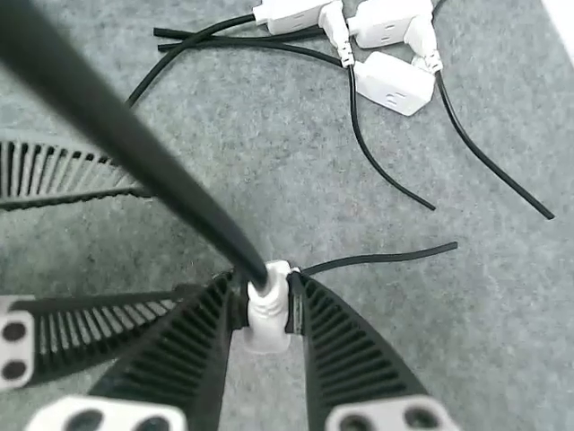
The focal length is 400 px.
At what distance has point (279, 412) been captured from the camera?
26.7cm

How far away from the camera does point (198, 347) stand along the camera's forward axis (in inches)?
3.54

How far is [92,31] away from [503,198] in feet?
1.036

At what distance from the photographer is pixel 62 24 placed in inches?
9.74

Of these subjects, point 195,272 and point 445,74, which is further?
point 445,74

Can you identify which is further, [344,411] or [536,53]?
[536,53]

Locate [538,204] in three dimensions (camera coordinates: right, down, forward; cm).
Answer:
(16.5, -0.8, 27.5)

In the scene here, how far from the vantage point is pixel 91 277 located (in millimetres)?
244

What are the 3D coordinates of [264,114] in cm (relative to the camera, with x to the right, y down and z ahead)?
(-2.1, -6.9, 27.6)

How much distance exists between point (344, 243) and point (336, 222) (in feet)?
0.054

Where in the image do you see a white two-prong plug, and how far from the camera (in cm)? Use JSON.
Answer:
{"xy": [266, 316], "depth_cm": 11.7}

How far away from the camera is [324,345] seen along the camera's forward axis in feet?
0.321

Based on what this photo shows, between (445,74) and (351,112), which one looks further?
(445,74)

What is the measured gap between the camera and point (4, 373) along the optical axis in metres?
0.109

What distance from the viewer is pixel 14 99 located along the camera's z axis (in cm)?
23.9

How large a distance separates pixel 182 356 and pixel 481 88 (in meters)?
0.320

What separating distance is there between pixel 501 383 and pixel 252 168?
0.820 ft

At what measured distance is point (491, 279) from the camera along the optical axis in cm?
31.4
